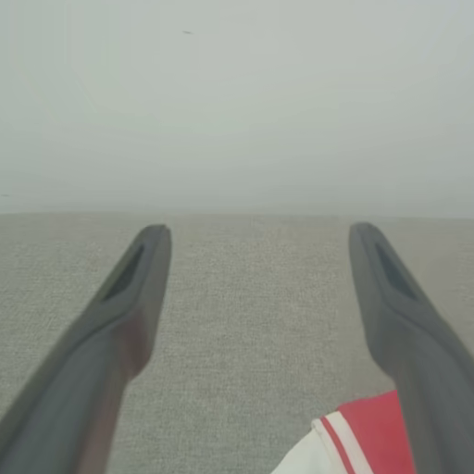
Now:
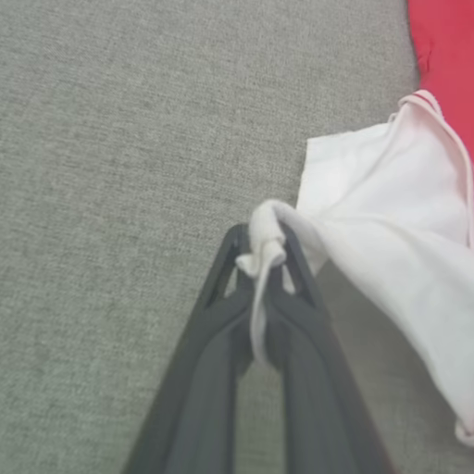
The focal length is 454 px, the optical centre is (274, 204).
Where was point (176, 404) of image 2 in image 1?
on the gripper
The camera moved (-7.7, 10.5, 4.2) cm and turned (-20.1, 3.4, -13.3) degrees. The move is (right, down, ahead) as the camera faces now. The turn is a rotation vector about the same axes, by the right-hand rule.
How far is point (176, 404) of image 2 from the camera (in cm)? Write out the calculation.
In image 1: it moves with the camera, so can't triangulate
Depth by eye ≈ 6.2 cm
